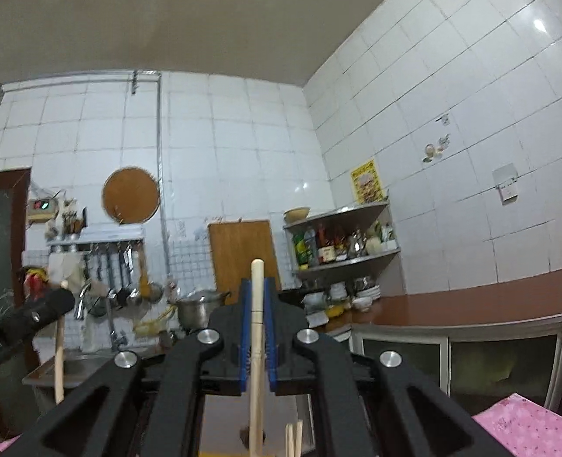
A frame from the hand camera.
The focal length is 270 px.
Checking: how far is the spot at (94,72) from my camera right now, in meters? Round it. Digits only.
1.42

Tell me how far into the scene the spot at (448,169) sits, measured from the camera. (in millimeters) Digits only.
1297

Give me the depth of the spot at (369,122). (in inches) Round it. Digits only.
69

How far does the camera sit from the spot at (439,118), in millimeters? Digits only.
1286

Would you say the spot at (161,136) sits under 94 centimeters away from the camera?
No.

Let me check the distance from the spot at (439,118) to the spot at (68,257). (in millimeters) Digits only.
2207

